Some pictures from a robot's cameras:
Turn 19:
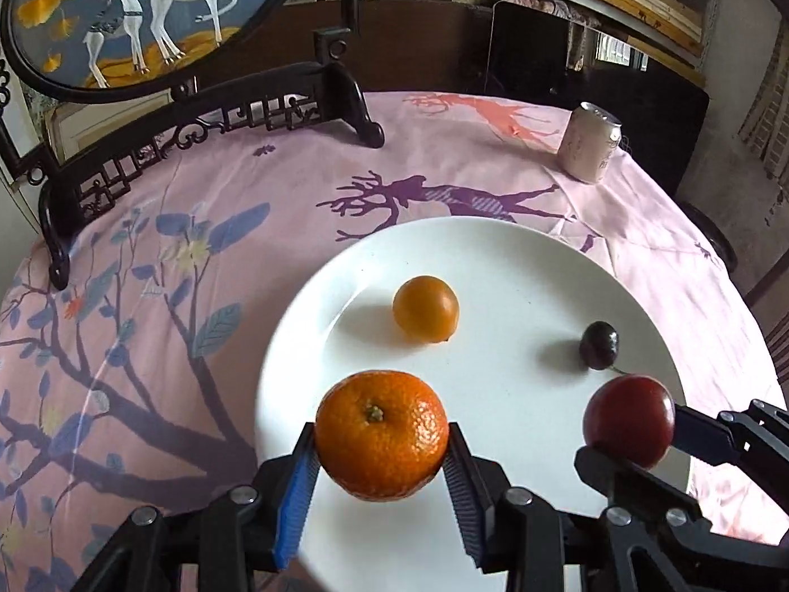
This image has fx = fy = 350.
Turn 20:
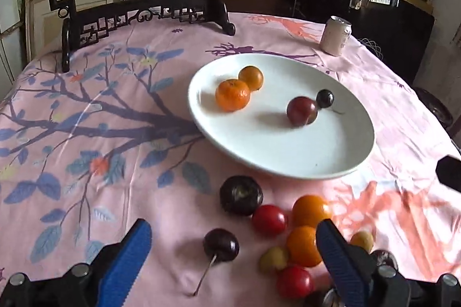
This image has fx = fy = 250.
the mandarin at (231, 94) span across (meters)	0.044
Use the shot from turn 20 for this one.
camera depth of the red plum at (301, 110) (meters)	0.293
